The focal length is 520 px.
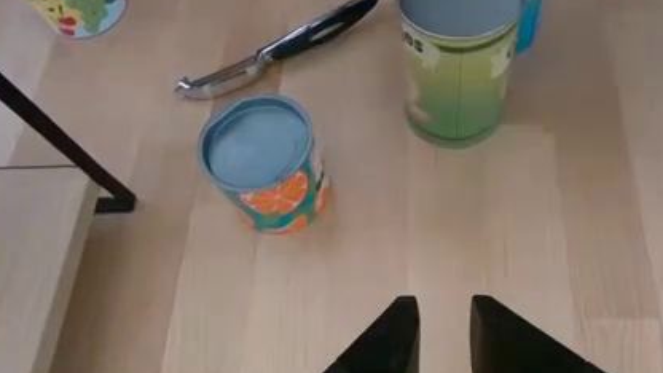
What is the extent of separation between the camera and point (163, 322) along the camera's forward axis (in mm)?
313

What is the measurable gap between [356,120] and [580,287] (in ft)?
0.593

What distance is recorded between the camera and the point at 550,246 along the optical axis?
291 mm

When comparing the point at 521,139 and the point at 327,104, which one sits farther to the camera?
the point at 327,104

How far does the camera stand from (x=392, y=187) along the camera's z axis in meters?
0.329

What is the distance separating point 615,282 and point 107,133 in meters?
0.352

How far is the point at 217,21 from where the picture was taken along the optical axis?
0.426 meters

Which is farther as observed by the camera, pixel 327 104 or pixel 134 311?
pixel 327 104

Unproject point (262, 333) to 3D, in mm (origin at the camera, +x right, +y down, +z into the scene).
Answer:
(-39, 85, 298)

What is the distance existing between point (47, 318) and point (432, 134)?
239 mm

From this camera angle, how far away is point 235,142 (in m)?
0.303

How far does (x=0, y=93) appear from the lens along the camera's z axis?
0.254m

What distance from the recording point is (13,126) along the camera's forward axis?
0.408 meters

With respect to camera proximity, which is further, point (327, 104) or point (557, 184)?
point (327, 104)

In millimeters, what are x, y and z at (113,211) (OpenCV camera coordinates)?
(-140, 17, 354)

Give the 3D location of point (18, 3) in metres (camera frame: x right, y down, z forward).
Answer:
(-0.258, -0.151, 0.473)

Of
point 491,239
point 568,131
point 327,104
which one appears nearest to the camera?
point 491,239

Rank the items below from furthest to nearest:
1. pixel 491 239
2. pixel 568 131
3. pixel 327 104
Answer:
1. pixel 327 104
2. pixel 568 131
3. pixel 491 239

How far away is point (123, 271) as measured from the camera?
1.094 feet

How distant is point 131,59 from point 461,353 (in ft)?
1.071

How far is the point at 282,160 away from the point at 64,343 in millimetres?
171

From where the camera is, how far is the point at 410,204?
0.321 meters

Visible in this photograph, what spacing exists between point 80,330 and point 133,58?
0.210 metres
